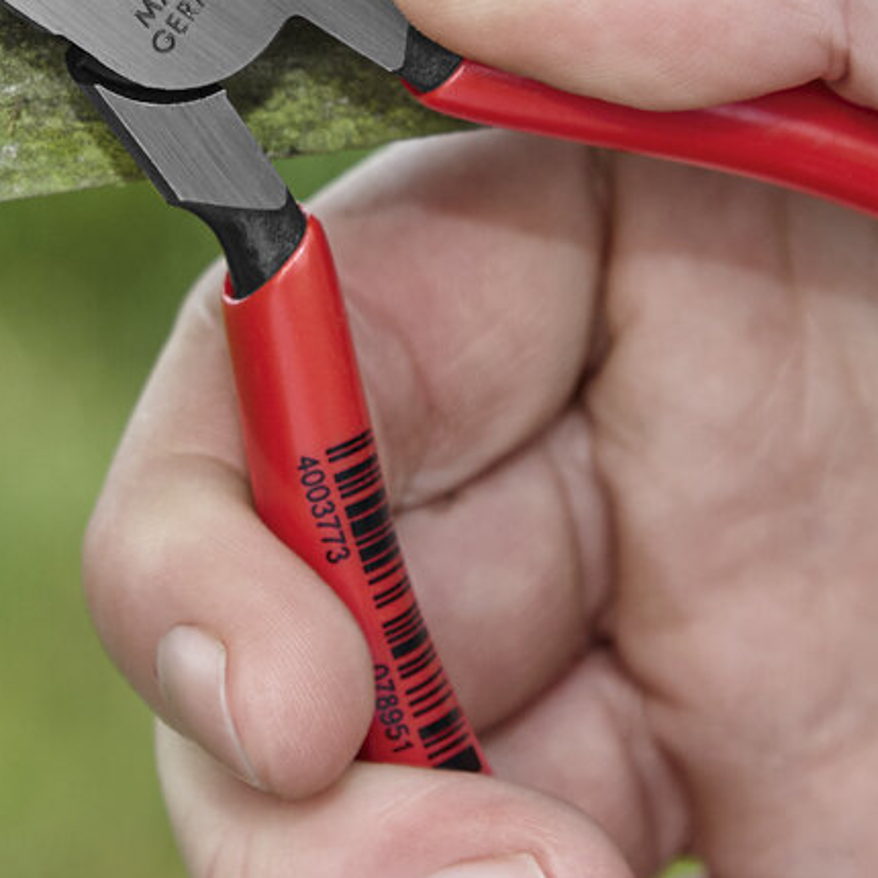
Measured end to end, the barcode label is approximately 0.027 m.
In camera coordinates, the barcode label has a depth of 0.197 m.
The real-world width of the red plastic handle grip at (x=337, y=493) is close to 0.010 m.
